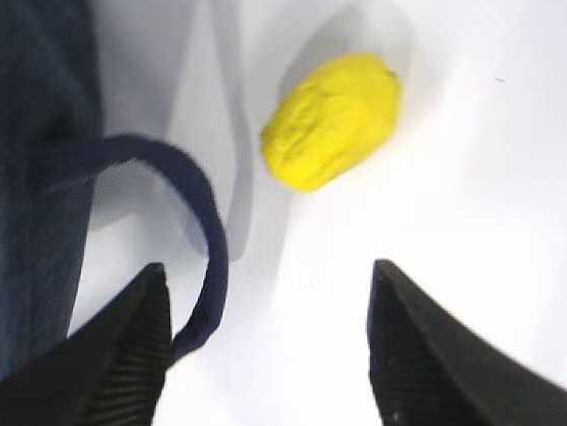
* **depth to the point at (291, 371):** 316 millimetres.
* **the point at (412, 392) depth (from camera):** 90 millimetres.
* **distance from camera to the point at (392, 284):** 105 millimetres.
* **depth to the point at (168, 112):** 336 millimetres.
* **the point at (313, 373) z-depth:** 309 millimetres.
